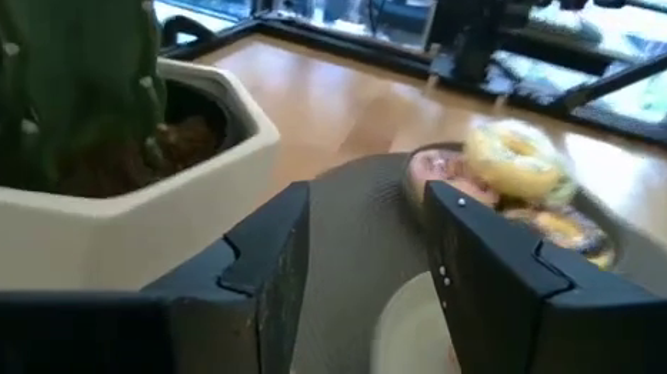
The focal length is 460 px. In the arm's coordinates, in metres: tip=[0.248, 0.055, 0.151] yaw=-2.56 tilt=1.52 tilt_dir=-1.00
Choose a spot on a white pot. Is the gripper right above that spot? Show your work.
White pot: pixel (53, 239)
Spot straight below the gripper: below the image
Error right in the image ≈ -0.075 m
Error up in the image ≈ 0.001 m
Image right, in the arm's axes = (cos(yaw), sin(yaw)) = (cos(-2.56), sin(-2.56)) = (-0.836, -0.549)
Image up, in the arm's axes = (-sin(yaw), cos(yaw)) = (0.549, -0.836)
Move = error right × image right + error up × image up = -0.075 × (-0.836, -0.549) + 0.001 × (0.549, -0.836) = (0.063, 0.040) m
Goal = tip + move = (0.248, 0.055) + (0.063, 0.040) = (0.311, 0.095) m
Length of the move = √(0.063² + 0.040²) = 0.075 m
Lined up (within 0.02 m)? 0.075 ≥ 0.02, so no
